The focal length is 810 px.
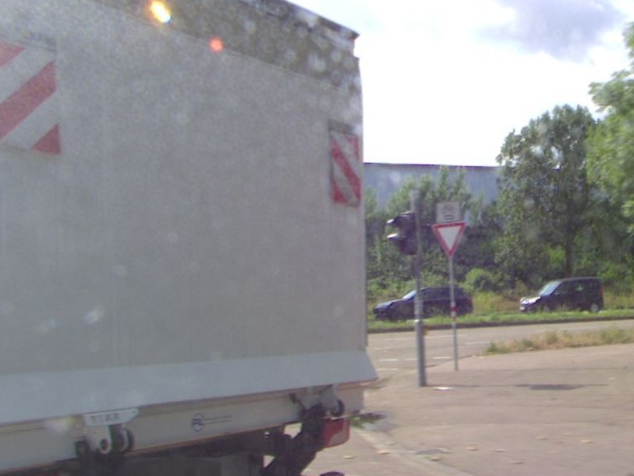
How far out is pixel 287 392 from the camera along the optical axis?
15.9 ft

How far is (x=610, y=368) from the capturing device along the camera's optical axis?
1448 centimetres

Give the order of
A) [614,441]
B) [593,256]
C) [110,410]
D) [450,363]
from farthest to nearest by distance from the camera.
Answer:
[593,256], [450,363], [614,441], [110,410]

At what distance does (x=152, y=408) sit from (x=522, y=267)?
180 ft

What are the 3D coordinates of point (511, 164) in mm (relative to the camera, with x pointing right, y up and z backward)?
(11768, 4332, -48021)

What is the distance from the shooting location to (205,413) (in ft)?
14.9

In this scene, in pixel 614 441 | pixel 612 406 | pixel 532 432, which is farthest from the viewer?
pixel 612 406

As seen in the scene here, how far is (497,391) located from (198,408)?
860 cm

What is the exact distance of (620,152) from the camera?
14.2 metres

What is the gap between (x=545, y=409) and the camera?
33.3ft

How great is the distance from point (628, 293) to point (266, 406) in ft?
179

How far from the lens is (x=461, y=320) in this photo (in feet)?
106

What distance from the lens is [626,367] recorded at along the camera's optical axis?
1462 cm

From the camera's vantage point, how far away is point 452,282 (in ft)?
176

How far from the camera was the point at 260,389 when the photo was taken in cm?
479

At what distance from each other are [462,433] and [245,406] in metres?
4.69

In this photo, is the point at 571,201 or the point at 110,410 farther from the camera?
the point at 571,201

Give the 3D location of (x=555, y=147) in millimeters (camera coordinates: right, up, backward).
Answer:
(14399, 5298, -47513)

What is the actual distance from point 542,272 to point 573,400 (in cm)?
4736

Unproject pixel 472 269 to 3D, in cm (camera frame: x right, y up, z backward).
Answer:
(1056, -201, -5375)

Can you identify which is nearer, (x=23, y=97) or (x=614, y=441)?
(x=23, y=97)

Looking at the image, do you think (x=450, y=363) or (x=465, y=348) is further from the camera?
(x=465, y=348)

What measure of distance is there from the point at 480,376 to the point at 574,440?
23.5ft
